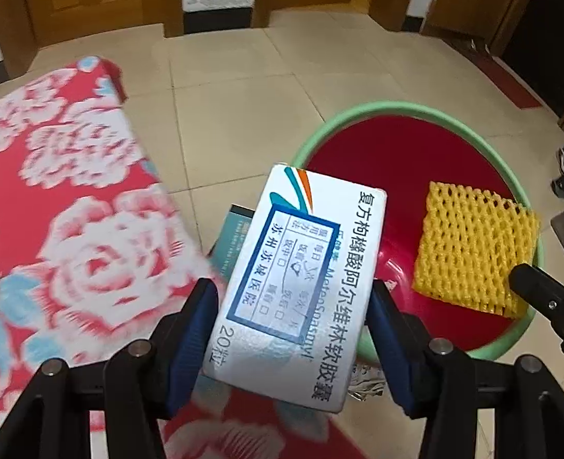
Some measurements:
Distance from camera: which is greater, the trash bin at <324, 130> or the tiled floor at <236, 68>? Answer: The tiled floor.
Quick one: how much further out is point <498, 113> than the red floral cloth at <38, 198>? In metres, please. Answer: About 1.176 m.
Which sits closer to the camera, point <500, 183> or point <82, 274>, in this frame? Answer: Point <82, 274>.
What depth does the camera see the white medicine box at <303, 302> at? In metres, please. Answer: About 0.108 m.
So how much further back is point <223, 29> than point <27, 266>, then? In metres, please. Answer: About 1.219 m.
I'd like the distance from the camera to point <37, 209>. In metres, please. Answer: About 0.173 m.
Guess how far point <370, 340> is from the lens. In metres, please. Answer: About 0.189 m.
